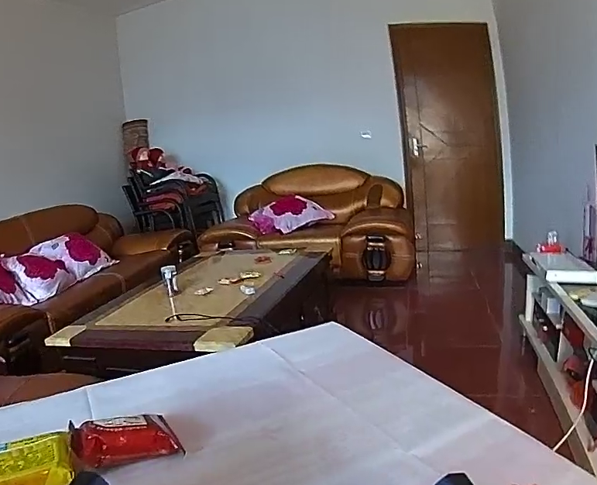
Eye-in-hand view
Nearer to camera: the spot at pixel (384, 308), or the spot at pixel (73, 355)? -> The spot at pixel (73, 355)
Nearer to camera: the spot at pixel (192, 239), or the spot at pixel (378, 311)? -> The spot at pixel (378, 311)
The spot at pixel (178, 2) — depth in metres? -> Roughly 4.17 meters
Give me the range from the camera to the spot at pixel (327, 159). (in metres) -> Roughly 4.16 meters
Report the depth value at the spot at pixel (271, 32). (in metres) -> Roughly 4.07 meters
